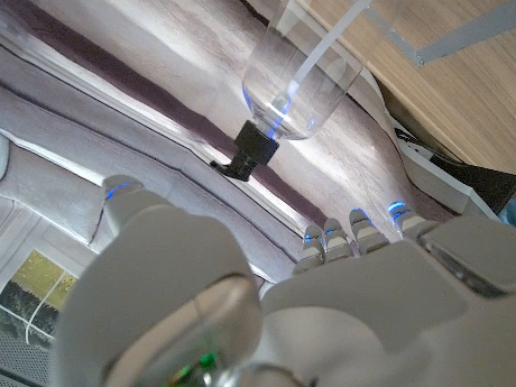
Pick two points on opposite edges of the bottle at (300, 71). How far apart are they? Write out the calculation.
Physical size ≈ 6.7 cm
Endpoints: (257, 46), (342, 96)
Size in the image = √((342 − 257)² + (96 − 46)²) = 99 px
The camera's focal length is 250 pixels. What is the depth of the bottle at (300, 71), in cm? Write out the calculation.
Depth = focal length × physical size / size in the image = 250 × 6.7 / 99 = 16.9 cm
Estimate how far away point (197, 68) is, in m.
0.365
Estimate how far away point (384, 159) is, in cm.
40.2
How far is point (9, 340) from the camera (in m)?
1.124
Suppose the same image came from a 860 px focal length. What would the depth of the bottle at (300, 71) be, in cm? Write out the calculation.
Depth = focal length × physical size / size in the image = 860 × 6.7 / 99 = 58.2 cm
